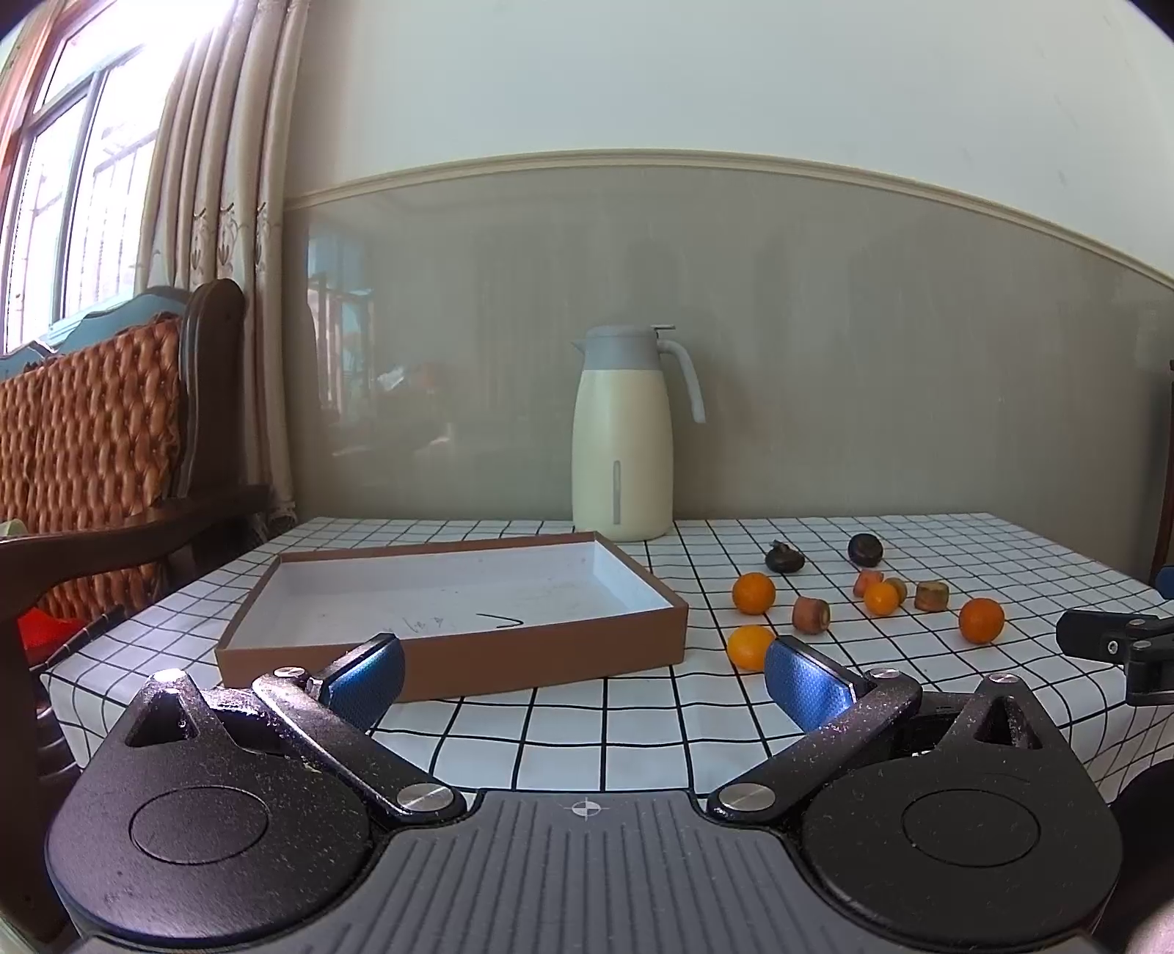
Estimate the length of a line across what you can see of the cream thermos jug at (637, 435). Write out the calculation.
Actual span: about 27.0 cm
Opposite edges: (634, 540), (642, 326)
Apparent span = sqrt((642 - 634)^2 + (540 - 326)^2) = 214 px
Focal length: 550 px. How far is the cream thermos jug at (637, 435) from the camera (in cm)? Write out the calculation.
Distance from the camera = focal length * actual span / apparent span = 550 * 27.0 / 214 = 69.4 cm
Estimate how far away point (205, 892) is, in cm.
3.5
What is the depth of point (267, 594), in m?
0.428
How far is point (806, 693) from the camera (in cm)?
11.3
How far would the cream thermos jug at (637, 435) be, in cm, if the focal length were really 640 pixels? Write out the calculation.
Distance from the camera = focal length * actual span / apparent span = 640 * 27.0 / 214 = 80.7 cm
